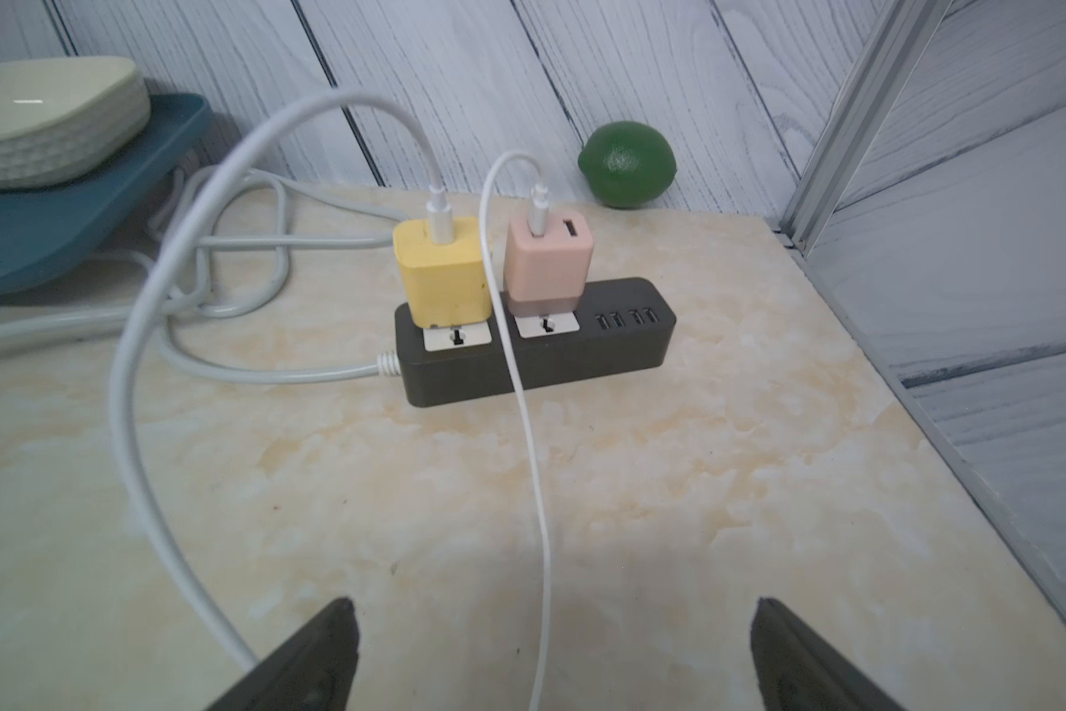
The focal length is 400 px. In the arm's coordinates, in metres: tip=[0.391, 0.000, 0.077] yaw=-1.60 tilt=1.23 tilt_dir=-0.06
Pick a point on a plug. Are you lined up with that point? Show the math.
Plug: pixel (549, 260)
Where the gripper would land if lowered straight down: (555, 667)
Error right in the picture ≈ -0.011 m
Error up in the picture ≈ 0.138 m
Picture right, in the arm's axes = (cos(yaw), sin(yaw)) = (cos(-1.60), sin(-1.60)) = (-0.029, -1.000)
Picture up, in the arm's axes = (-sin(yaw), cos(yaw)) = (1.000, -0.029)
Move = error right * picture right + error up * picture up = -0.011 * (-0.029, -1.000) + 0.138 * (1.000, -0.029) = (0.138, 0.007) m
Goal = tip + move = (0.391, 0.000) + (0.138, 0.007) = (0.529, 0.007) m
Distance to move = sqrt(0.138^2 + 0.007^2) = 0.138 m
Lined up (within 0.02 m)? 0.138 >= 0.02, so no
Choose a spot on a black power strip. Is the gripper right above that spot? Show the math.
Black power strip: pixel (625, 317)
Where the gripper would land if lowered straight down: (555, 667)
Error right in the picture ≈ 0.033 m
Error up in the picture ≈ 0.145 m
Picture right, in the arm's axes = (cos(yaw), sin(yaw)) = (cos(-1.60), sin(-1.60)) = (-0.029, -1.000)
Picture up, in the arm's axes = (-sin(yaw), cos(yaw)) = (1.000, -0.029)
Move = error right * picture right + error up * picture up = 0.033 * (-0.029, -1.000) + 0.145 * (1.000, -0.029) = (0.144, -0.037) m
Goal = tip + move = (0.391, 0.000) + (0.144, -0.037) = (0.535, -0.037) m
Distance to move = sqrt(0.144^2 + (-0.037)^2) = 0.149 m
Lined up (within 0.02 m)? 0.149 >= 0.02, so no
